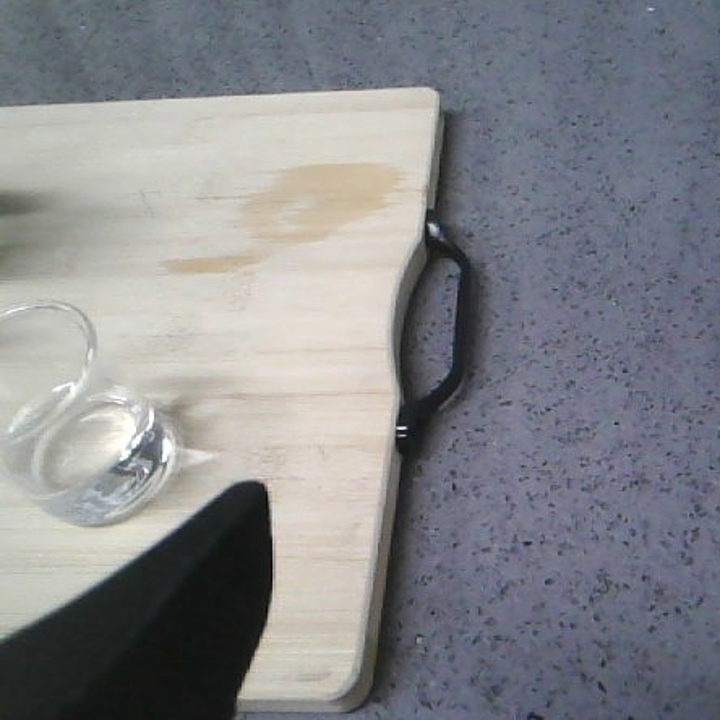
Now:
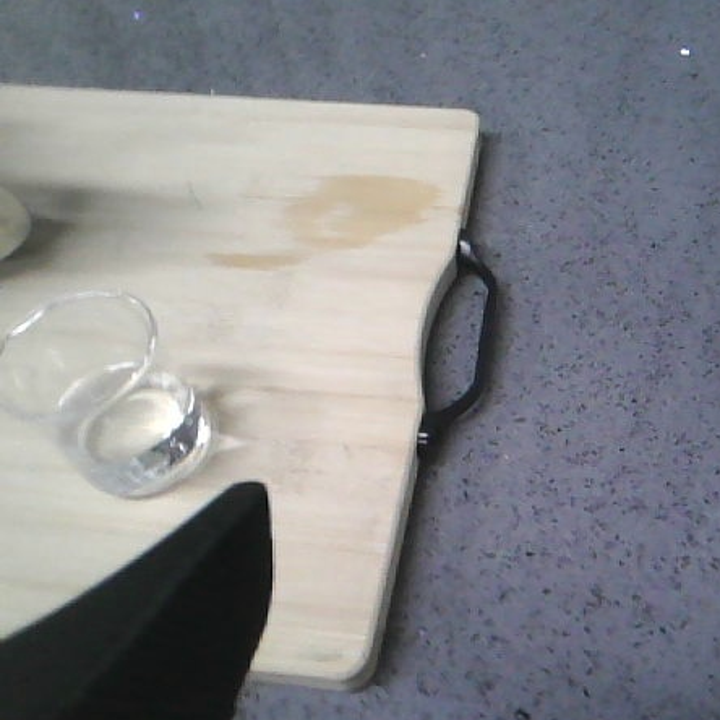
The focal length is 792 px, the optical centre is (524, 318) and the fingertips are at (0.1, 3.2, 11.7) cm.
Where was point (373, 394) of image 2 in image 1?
[346, 391]
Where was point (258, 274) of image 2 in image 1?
[217, 278]
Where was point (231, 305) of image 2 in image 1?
[190, 313]
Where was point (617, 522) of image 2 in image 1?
[617, 500]
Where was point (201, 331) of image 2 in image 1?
[160, 343]
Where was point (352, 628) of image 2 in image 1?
[340, 642]
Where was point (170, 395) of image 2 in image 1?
[127, 411]
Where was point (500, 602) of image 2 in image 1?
[500, 598]
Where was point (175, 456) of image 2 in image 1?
[138, 477]
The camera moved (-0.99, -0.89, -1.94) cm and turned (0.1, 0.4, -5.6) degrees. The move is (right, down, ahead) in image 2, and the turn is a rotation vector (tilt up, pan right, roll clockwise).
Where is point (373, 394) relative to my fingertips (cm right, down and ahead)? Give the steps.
Match in image 1: (346, 391)
Lens distortion: small
Corrected for the turn = (346, 391) rotated by (-0.1, -0.4, 5.6) degrees = (334, 374)
Parallax in x = 334 - 373 = -39 px
Pixels from centre = 334 - 524 = -190 px
Depth = (focal length * move right - pixels from centre * move ahead) / parallax = (792 * (-0.99) - (-190) * (-1.94)) / (-39) = (-784.08 - 368.6) / (-39) = -1152.68 / (-39) = 29.6 cm
Right of the camera = (x - centre x) * depth / focal length = (373 - 524) * 29.6 / 792 = -5.6 cm
Down from the camera = (y - centre y) * depth / focal length = (394 - 318) * 29.6 / 792 = 2.8 cm
From the fingertips = (right, down, depth) - fingertips = (-5.6, 2.8, 29.6) - (0.1, 3.2, 11.7) = (-5.7, -0.4, 17.9) cm
Would the fingertips close on that exact spot? no
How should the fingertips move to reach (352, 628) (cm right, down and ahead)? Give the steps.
Match in image 1: (340, 642)
Lens distortion: small
Corrected for the turn = (340, 642) rotated by (-0.1, -0.4, 5.6) degrees = (303, 624)
Parallax in x = 303 - 352 = -49 px
Pixels from centre = 303 - 524 = -221 px
Depth = (focal length * move right - pixels from centre * move ahead) / parallax = (792 * (-0.99) - (-221) * (-1.94)) / (-49) = (-784.08 - 428.74) / (-49) = -1212.82 / (-49) = 24.8 cm
Right of the camera = (x - centre x) * depth / focal length = (352 - 524) * 24.8 / 792 = -5.4 cm
Down from the camera = (y - centre y) * depth / focal length = (628 - 318) * 24.8 / 792 = 9.7 cm
From the fingertips = (right, down, depth) - fingertips = (-5.4, 9.7, 24.8) - (0.1, 3.2, 11.7) = (-5.5, 6.5, 13.1) cm
Would the fingertips close on that exact spot? no
